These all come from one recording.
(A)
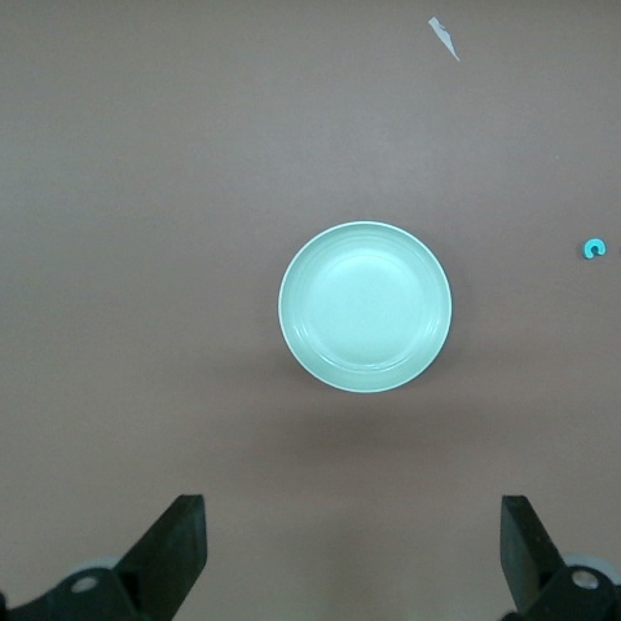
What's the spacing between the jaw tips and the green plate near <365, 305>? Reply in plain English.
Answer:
It's 43.4 cm.
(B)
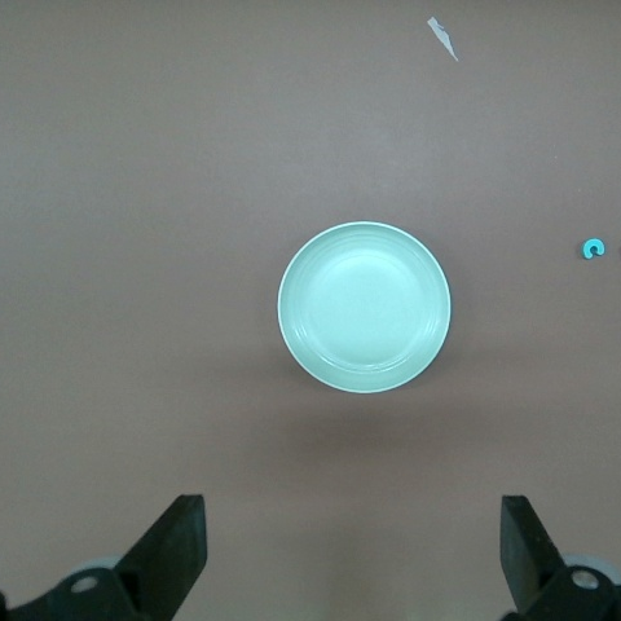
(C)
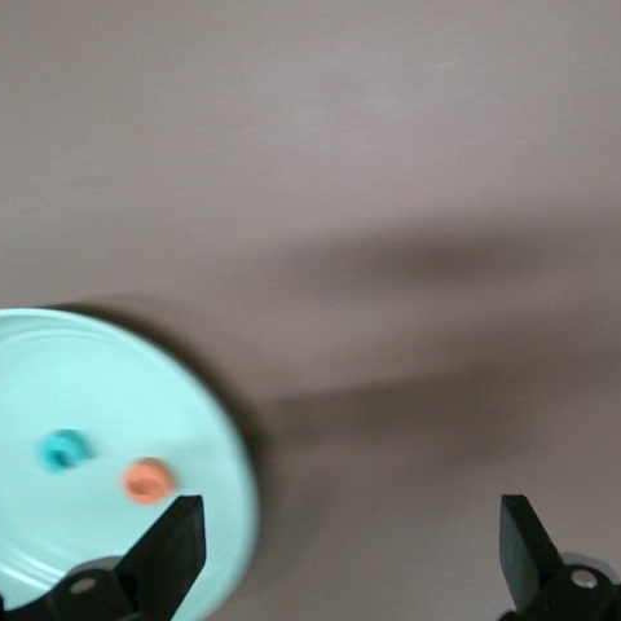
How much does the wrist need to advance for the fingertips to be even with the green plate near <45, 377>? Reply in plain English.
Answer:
Around 9.6 cm to go.
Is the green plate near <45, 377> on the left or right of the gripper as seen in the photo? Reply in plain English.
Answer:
Pretty sure it's left.
